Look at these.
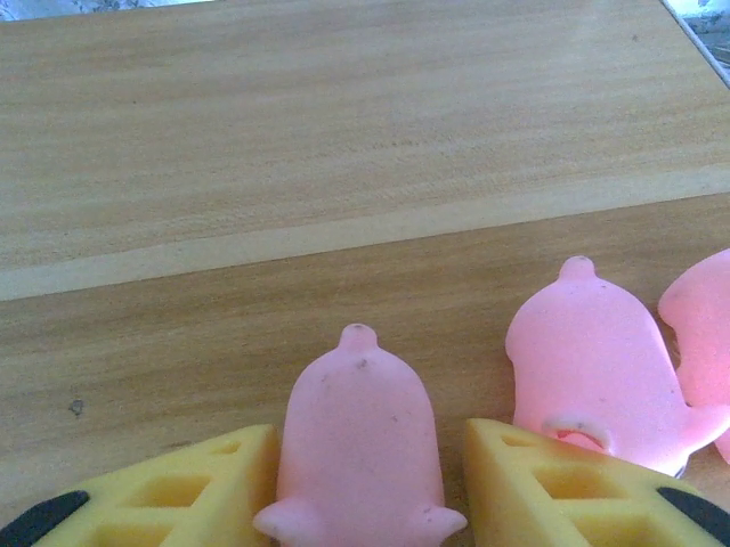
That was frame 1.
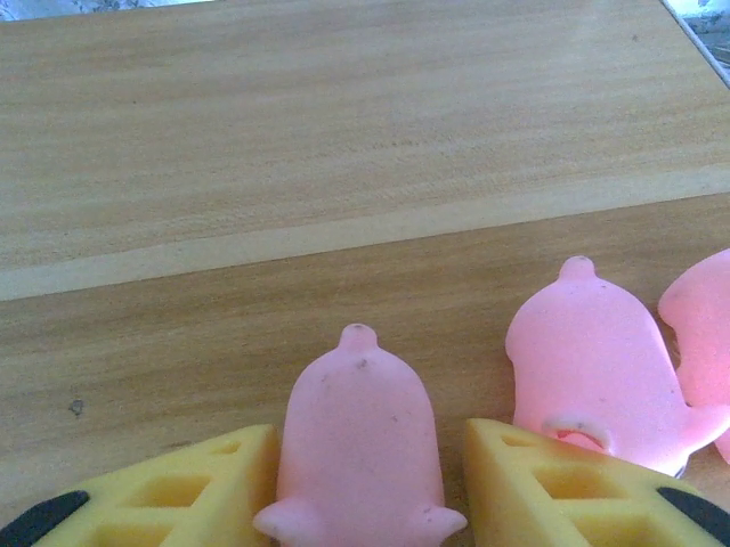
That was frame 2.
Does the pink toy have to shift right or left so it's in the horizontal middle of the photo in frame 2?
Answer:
left
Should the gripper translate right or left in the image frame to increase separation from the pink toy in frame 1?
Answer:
left
